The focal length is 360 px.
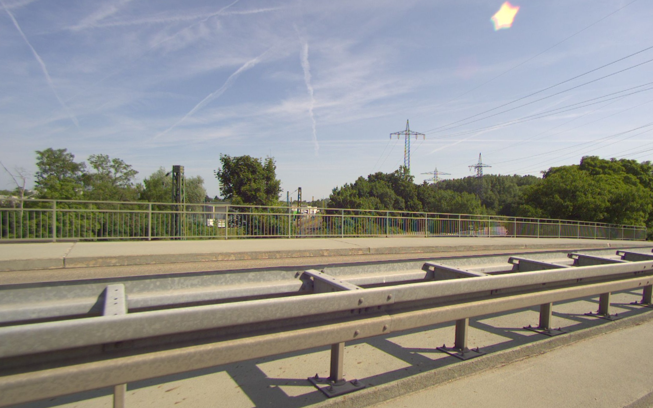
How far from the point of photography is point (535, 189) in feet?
108

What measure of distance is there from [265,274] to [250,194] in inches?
412

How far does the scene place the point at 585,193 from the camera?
28096 millimetres

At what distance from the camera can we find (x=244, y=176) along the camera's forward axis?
17859 mm

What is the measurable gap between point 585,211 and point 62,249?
32.4m

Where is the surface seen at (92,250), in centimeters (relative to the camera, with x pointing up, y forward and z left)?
(-110, 889, 577)

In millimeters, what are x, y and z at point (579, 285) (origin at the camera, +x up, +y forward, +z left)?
(-757, 3478, -2442)

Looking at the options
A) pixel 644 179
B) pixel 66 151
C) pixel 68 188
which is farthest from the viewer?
pixel 66 151

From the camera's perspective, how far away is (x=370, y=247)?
1261cm

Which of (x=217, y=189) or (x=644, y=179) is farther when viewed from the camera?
(x=644, y=179)

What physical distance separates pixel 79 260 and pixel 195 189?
67248 millimetres

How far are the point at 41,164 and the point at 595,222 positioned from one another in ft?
205

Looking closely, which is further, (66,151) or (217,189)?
(66,151)

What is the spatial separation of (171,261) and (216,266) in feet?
4.44

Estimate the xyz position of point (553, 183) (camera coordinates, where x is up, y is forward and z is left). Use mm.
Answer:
(1687, 31388, -19695)

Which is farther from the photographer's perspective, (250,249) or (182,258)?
(250,249)

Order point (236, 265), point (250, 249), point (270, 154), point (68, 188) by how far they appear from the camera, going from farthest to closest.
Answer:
point (68, 188), point (270, 154), point (250, 249), point (236, 265)

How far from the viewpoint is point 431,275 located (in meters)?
3.33

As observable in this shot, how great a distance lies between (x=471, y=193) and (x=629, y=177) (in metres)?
38.3

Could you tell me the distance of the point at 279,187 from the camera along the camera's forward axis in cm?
1838

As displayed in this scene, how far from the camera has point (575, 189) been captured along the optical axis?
29394 millimetres

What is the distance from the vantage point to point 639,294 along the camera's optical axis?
5.25 metres

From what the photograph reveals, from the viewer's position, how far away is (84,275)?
22.6 ft
